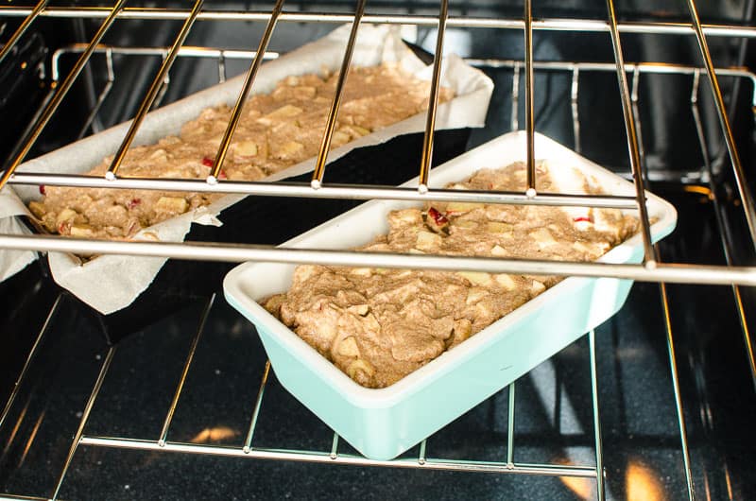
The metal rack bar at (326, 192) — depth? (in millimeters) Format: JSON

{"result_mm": 562}

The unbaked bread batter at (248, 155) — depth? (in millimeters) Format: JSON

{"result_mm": 784}

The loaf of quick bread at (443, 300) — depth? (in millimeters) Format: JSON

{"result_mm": 669}

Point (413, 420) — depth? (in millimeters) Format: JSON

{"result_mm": 645}

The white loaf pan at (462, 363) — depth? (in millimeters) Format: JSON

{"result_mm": 633}

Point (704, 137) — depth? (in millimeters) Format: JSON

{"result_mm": 886}

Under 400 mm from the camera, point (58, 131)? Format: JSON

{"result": false}

